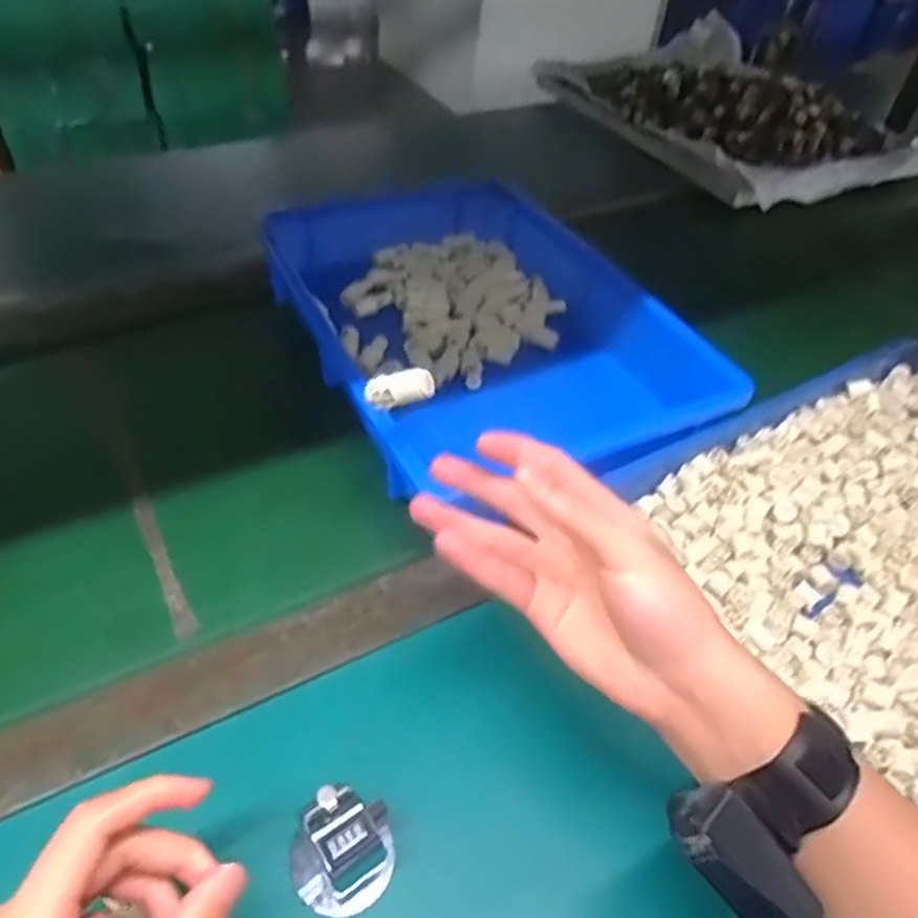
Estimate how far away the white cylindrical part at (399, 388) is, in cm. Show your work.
Edge pixels: (364, 397), (434, 379)
Real span ≈ 4.5 cm
Apparent span = √((434 − 364)² + (397 − 379)²) = 72 px
Focal length ≈ 730 px
Depth = focal length × real span / apparent span = 730 × 4.5 / 72 = 45.6 cm
